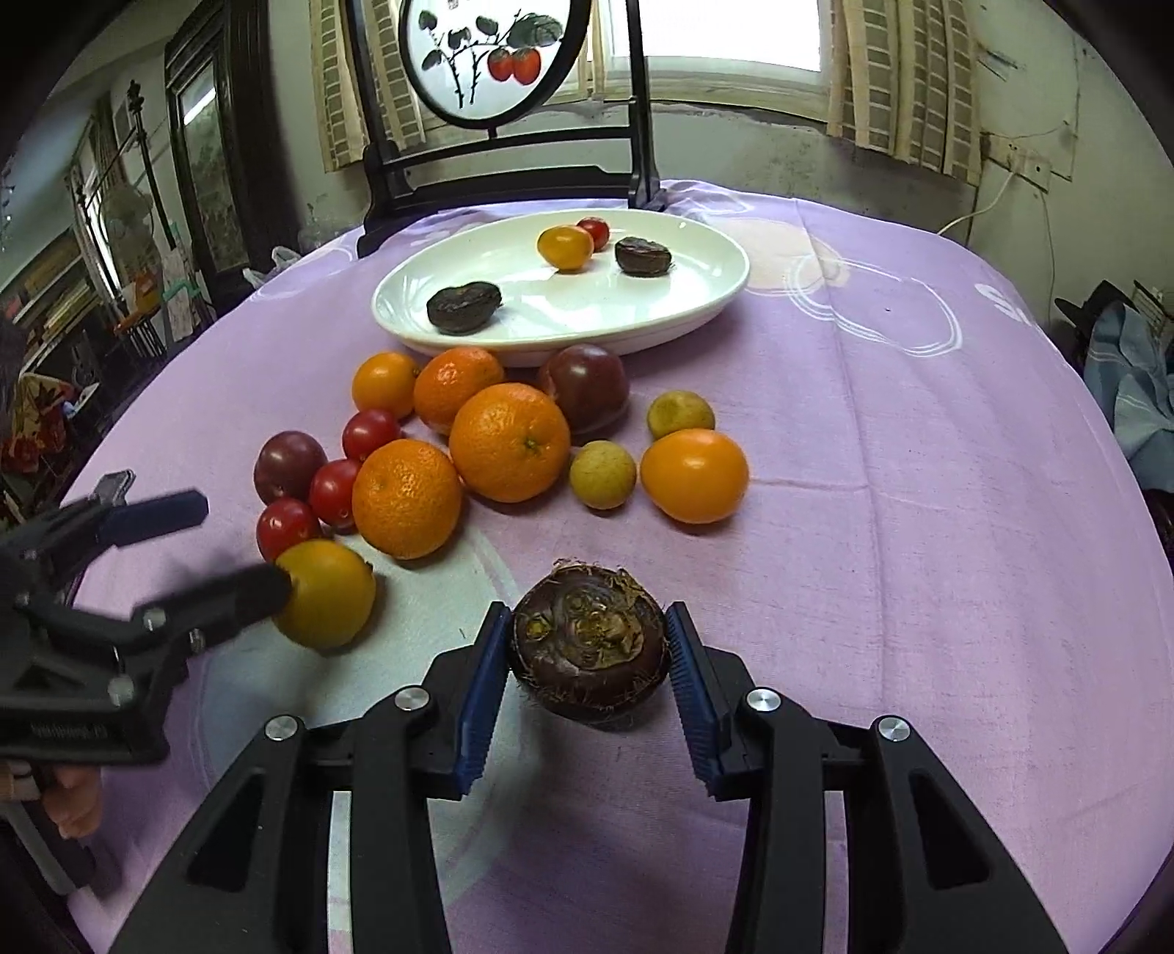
Is the breadth of the dark round fruit seen at column 588, row 647 smaller than 0.06 m?
A. Yes B. No
A.
I need to know which of the red cherry tomato seen at column 287, row 521 and the dark round fruit seen at column 588, row 647 is farther from the camera.
A. the red cherry tomato B. the dark round fruit
A.
Camera distance of the white plate?
A. 0.041 m B. 0.146 m C. 0.275 m D. 0.077 m
C.
